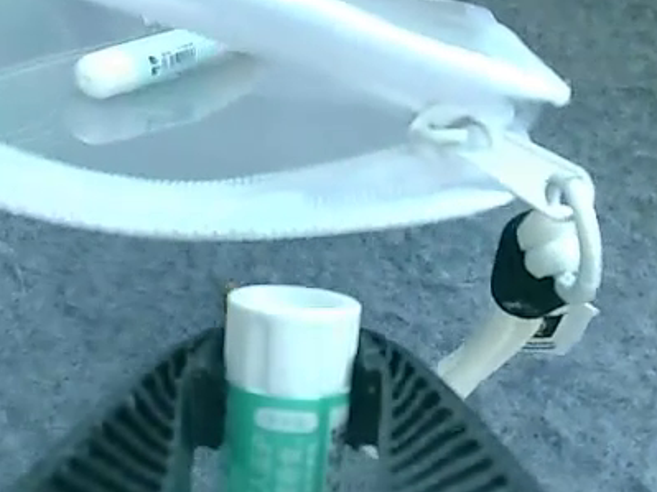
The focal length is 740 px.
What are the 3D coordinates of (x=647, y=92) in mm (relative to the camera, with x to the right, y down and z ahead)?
(125, -60, 290)

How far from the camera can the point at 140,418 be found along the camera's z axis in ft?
0.328

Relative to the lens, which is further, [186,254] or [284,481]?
[186,254]

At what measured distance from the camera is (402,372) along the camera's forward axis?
11.3 cm

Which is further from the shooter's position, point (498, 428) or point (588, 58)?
point (588, 58)

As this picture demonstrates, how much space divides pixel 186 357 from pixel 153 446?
20mm

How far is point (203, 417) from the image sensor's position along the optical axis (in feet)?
0.363

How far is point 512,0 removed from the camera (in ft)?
1.010

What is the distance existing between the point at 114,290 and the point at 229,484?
0.177 m

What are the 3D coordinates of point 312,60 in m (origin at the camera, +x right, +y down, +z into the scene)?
(-0.002, -0.028, 0.110)

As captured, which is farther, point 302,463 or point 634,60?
point 634,60

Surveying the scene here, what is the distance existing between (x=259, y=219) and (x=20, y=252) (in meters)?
0.201

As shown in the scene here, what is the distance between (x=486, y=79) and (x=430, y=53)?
0.39 inches

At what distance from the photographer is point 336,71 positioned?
0.111 metres

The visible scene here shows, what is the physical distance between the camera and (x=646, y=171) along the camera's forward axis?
279mm

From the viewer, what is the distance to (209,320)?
0.270 m

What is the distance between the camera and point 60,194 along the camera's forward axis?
0.116m
